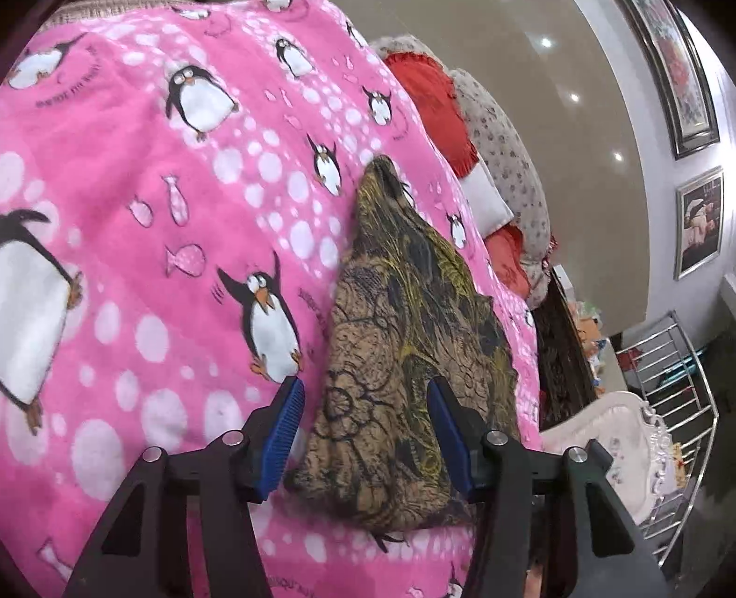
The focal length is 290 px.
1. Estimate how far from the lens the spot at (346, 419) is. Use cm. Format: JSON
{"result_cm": 11.3}
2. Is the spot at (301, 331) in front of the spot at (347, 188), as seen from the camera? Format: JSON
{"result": true}
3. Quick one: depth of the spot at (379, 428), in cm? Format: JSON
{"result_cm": 12.2}
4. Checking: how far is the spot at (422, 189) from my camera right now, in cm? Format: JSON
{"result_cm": 32.1}
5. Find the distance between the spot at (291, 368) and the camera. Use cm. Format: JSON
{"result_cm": 12.1}
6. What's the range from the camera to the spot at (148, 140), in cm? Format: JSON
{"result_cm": 8.2}
